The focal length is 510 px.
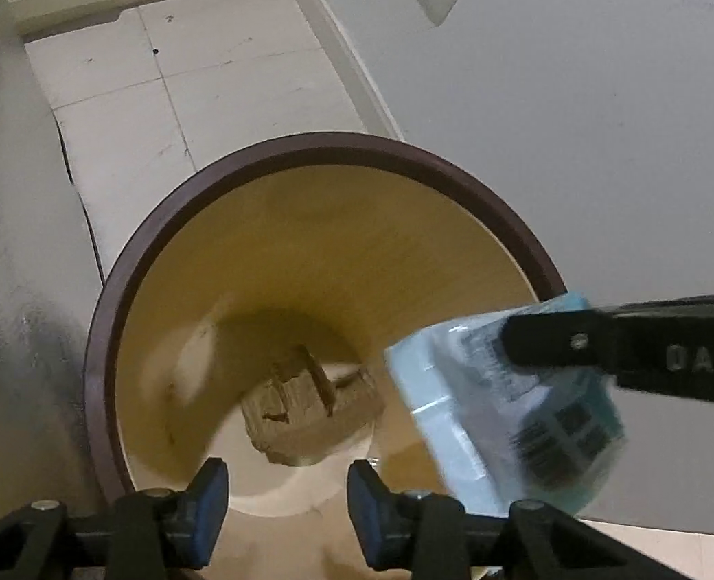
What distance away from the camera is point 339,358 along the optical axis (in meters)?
0.459

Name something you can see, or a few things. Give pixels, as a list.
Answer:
- light-blue plastic packet [508, 408]
- round brown-rimmed bin [434, 154]

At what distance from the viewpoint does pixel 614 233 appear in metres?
0.510

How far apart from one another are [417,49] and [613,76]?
33.8 centimetres

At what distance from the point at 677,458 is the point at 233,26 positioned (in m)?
0.995

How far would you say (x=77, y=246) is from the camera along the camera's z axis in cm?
58.5

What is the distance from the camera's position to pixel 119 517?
3.27 inches

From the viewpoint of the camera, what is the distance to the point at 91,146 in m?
0.729

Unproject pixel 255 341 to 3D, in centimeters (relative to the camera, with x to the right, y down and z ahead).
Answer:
(-8.8, 4.4, 43.6)

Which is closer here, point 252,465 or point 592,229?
point 252,465

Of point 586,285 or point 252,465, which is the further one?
point 586,285

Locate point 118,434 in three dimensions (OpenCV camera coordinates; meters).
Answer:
(-0.096, 0.058, 0.185)

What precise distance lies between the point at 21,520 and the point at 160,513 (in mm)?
29

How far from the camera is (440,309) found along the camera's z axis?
0.353 meters

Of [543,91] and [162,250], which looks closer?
[162,250]

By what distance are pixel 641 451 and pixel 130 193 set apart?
0.806 m

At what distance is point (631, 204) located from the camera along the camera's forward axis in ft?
1.565

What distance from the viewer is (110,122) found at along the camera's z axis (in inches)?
29.52
